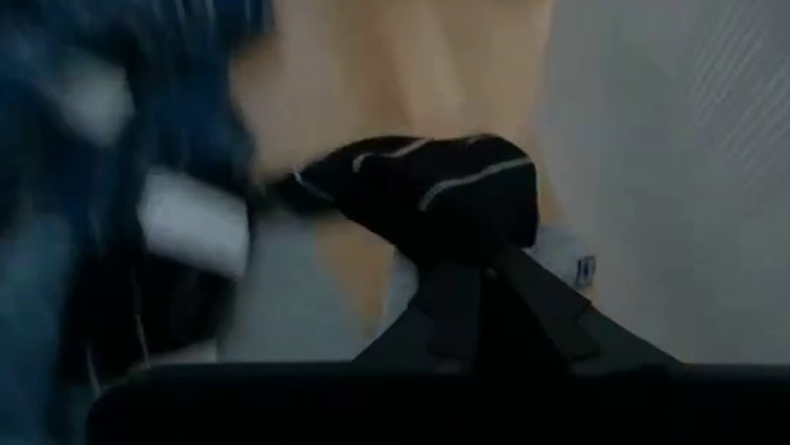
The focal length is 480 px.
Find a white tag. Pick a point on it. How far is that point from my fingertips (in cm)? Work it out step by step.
Where the fingertips would meet: pixel (482, 263), depth ≈ 10.9 cm
White tag: pixel (192, 216), depth ≈ 21.9 cm
Ahead = object depth − fingertip depth = 21.9 − 10.9 = 11.0 cm
Right of the fingertips ≈ -12.3 cm
Down from the fingertips ≈ -0.3 cm
Straight-line distance = √(ahead² + right² + down²) = √(11.0² + (-12.3)² + (-0.3)²) = 16.5 cm
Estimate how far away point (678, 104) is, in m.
0.182
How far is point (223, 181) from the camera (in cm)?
24.5
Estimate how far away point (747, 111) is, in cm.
14.7
